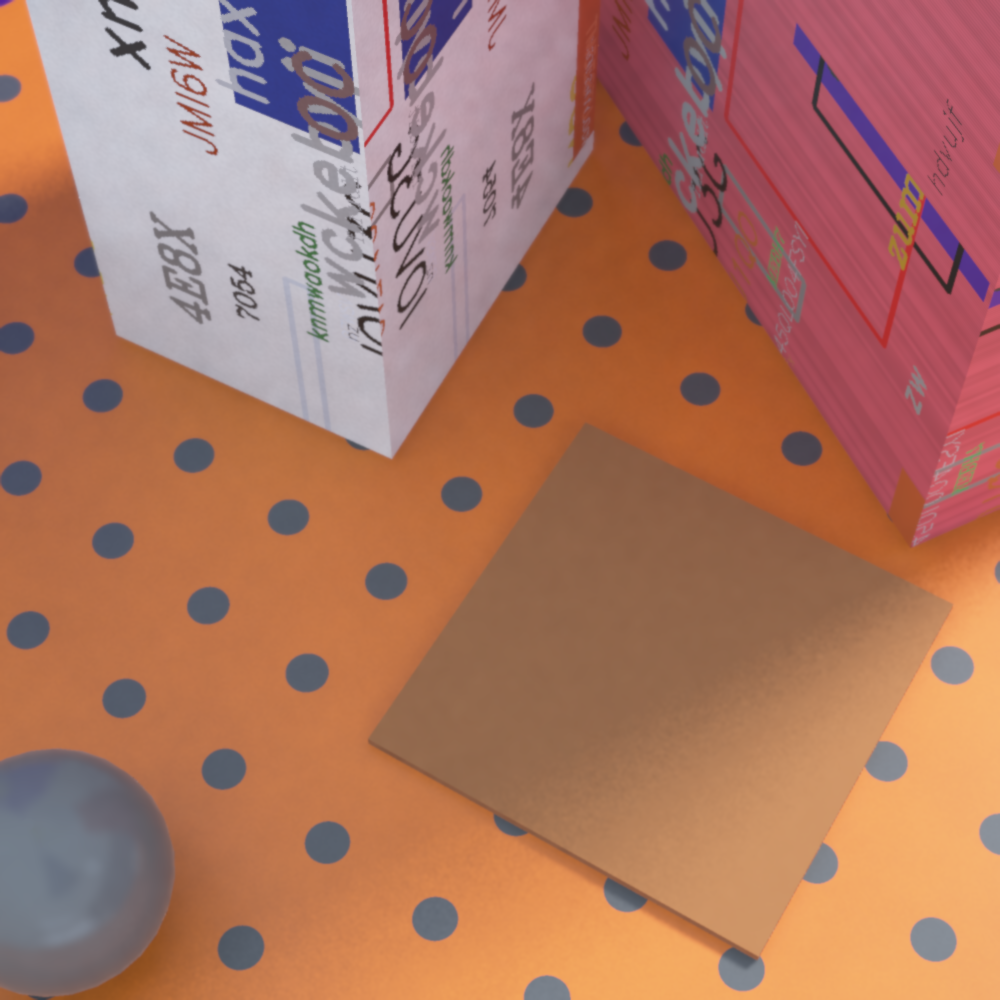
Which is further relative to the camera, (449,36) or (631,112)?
(631,112)

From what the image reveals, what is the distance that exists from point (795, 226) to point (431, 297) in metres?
0.073

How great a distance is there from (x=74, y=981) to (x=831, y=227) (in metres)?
0.195

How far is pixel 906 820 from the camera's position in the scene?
1.321 feet

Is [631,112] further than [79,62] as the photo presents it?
Yes

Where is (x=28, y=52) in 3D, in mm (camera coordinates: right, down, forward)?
(-111, -105, 502)

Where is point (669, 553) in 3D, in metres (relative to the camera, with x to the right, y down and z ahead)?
(0.034, 0.011, 0.430)

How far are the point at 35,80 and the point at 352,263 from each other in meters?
0.146

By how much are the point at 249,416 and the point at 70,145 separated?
72 millimetres

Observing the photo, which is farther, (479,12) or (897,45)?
(479,12)

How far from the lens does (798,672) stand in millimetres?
416

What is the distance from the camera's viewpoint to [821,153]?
0.399 metres

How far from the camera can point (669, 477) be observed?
43.9 centimetres

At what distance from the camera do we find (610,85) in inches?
19.30

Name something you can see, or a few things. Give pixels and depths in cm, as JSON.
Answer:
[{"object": "tile", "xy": [665, 685], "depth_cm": 41.5}]

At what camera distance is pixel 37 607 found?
42.6 centimetres

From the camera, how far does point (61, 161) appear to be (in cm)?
48.5

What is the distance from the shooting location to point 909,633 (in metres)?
0.420
